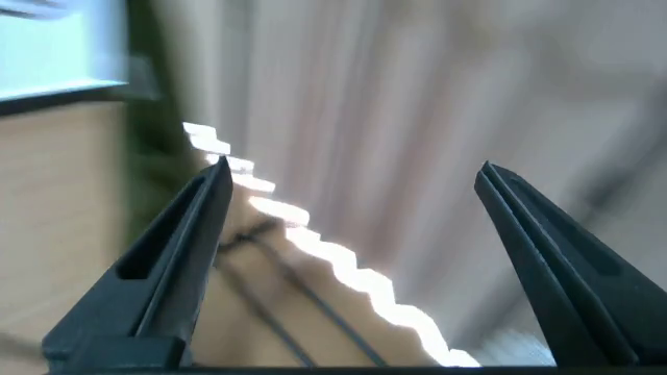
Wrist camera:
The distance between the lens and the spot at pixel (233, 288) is 1010mm.
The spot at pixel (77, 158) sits 1291mm from the camera.
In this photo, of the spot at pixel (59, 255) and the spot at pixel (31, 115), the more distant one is the spot at pixel (31, 115).
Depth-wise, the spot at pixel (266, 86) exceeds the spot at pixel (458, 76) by 348mm.
